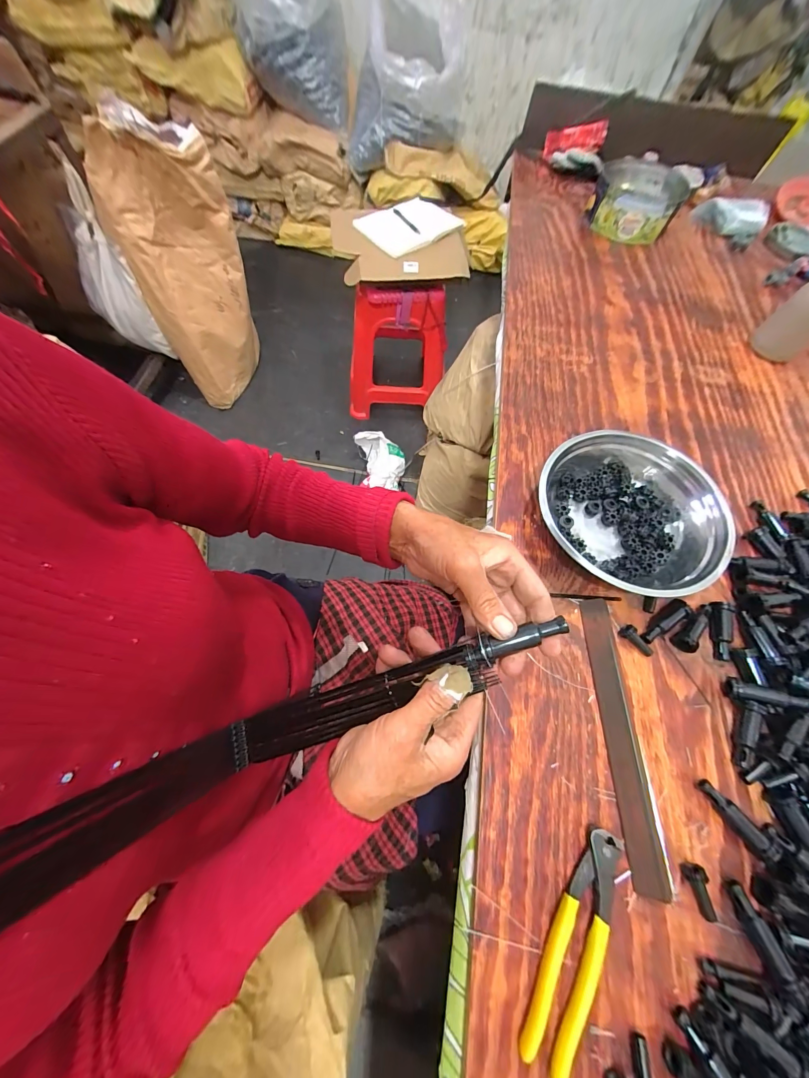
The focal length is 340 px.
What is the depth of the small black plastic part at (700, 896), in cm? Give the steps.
Edge pixels: (686, 861), (716, 923)
Physical span: about 6.1 cm
Apparent span = sqrt((716 - 686)^2 + (923 - 861)^2) = 69 px
Distance from the camera = focal length * physical span / apparent span = 340 * 6.1 / 69 = 30.1 cm
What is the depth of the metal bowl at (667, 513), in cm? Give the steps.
Edge pixels: (541, 514), (731, 514)
Physical span: about 23.9 cm
Apparent span = 731 - 541 = 190 px
Distance from the camera = focal length * physical span / apparent span = 340 * 23.9 / 190 = 42.8 cm
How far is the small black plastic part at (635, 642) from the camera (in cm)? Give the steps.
Edge pixels: (619, 628), (652, 654)
Physical span: about 4.9 cm
Apparent span = sqrt((652 - 619)^2 + (654 - 628)^2) = 42 px
Distance from the camera = focal length * physical span / apparent span = 340 * 4.9 / 42 = 39.7 cm
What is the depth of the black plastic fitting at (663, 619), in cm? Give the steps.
Edge pixels: (642, 639), (687, 603)
Physical span: about 6.8 cm
Apparent span = sqrt((687 - 642)^2 + (639 - 603)^2) = 58 px
Distance from the camera = focal length * physical span / apparent span = 340 * 6.8 / 58 = 39.9 cm
